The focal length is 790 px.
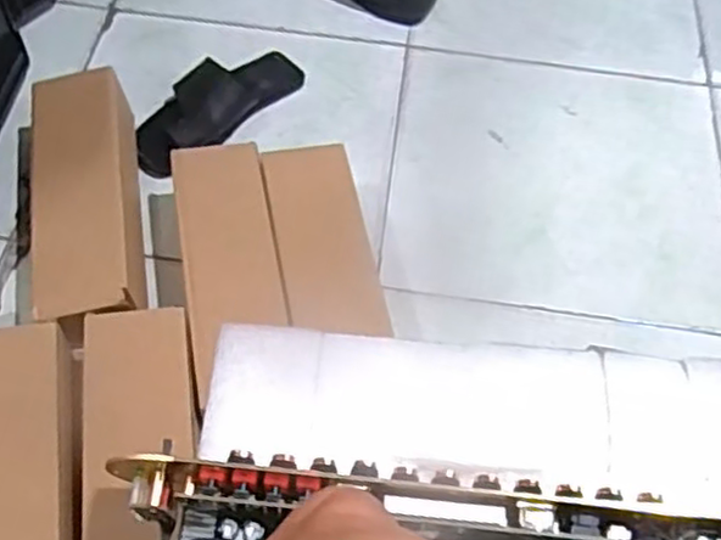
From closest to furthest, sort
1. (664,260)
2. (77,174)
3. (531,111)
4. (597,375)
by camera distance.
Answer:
(597,375) < (77,174) < (664,260) < (531,111)

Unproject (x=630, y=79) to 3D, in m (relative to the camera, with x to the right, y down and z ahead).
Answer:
(0.342, -0.236, 1.062)

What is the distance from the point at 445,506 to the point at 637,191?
716 mm

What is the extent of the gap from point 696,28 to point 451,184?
0.460 meters

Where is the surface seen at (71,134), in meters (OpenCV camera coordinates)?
(-0.288, -0.130, 0.800)

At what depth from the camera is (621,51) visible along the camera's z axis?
3.560 ft

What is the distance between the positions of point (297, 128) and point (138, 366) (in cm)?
39.9

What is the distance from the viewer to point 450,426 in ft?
1.362

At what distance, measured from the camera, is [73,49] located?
102.2 centimetres

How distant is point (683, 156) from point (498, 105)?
0.230m

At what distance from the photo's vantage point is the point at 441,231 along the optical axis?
896mm

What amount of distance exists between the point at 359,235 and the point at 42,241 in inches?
11.88

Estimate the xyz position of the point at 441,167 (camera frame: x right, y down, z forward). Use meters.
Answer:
(0.093, -0.115, 0.955)

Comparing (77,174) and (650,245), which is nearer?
(77,174)

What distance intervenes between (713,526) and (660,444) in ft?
0.238

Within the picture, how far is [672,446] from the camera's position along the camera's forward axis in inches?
16.00

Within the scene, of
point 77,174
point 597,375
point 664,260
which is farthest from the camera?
point 664,260

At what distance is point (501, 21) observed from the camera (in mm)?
1106

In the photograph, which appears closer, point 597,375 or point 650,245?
point 597,375

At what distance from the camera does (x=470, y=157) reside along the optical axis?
964 millimetres

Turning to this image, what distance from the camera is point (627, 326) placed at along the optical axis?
2.727 feet

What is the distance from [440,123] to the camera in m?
1.000
